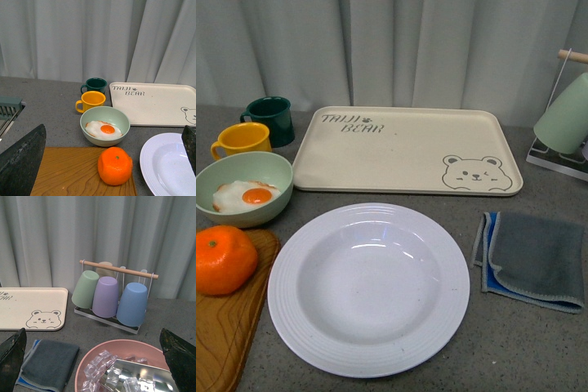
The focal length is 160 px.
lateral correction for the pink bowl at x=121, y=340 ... right
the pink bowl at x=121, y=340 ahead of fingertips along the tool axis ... 174 millimeters
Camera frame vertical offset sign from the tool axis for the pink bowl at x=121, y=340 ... down
